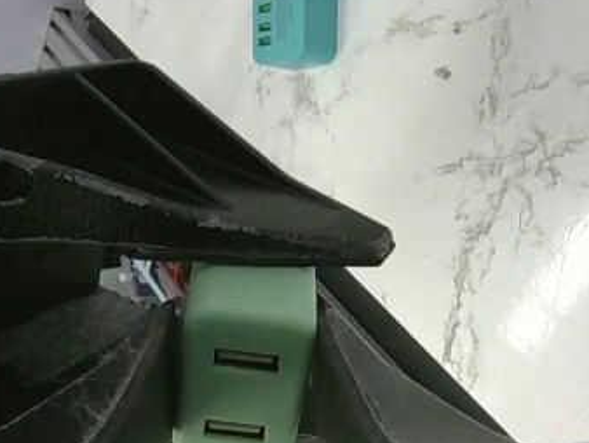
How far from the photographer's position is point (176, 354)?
0.442ft

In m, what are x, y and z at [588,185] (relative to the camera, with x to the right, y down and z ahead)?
(0.143, -0.017, 0.341)

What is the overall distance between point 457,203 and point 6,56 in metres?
0.558

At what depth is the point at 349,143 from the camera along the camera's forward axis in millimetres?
447

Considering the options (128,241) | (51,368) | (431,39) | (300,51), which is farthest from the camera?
(300,51)

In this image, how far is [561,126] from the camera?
13.72 inches

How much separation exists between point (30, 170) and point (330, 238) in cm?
6.2

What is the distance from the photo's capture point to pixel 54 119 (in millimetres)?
150

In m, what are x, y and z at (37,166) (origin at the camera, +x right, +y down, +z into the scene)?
(-0.047, -0.010, 0.121)

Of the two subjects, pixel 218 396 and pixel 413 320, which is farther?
pixel 413 320

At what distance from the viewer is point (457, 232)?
394 millimetres

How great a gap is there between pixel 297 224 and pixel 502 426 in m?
0.280

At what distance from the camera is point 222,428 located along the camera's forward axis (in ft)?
0.454

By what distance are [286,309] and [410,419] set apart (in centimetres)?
4.8

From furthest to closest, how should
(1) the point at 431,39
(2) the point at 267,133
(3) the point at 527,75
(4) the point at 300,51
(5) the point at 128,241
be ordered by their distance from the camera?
(2) the point at 267,133
(4) the point at 300,51
(1) the point at 431,39
(3) the point at 527,75
(5) the point at 128,241

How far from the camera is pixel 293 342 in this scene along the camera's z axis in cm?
13.1

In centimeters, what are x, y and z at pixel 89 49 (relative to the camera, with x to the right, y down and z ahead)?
(-20.5, -17.2, 67.2)

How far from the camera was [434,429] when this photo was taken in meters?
0.083

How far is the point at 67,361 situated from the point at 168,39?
1.529 feet

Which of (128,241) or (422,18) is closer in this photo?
(128,241)

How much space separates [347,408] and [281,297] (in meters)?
0.042

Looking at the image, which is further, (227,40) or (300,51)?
(227,40)

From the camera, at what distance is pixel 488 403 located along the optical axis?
15.12 inches
